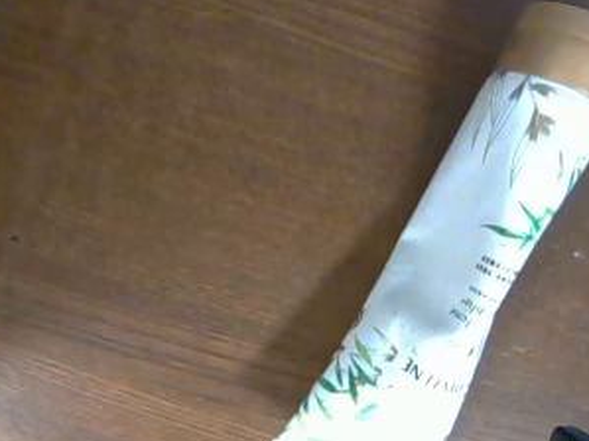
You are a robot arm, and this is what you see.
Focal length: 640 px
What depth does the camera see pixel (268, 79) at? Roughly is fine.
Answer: Roughly 29 cm
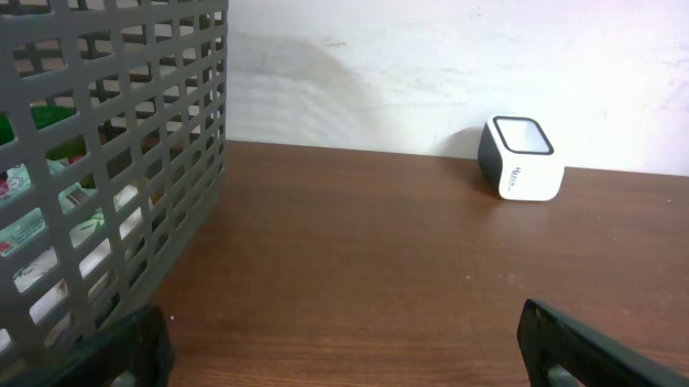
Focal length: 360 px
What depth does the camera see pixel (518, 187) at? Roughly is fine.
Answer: Roughly 50 cm
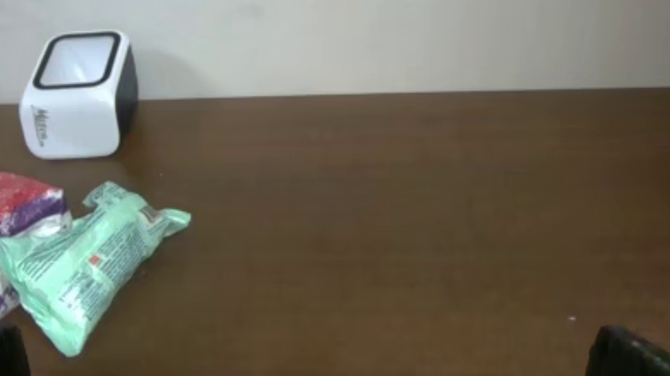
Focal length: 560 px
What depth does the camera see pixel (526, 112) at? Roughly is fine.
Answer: Roughly 58 cm
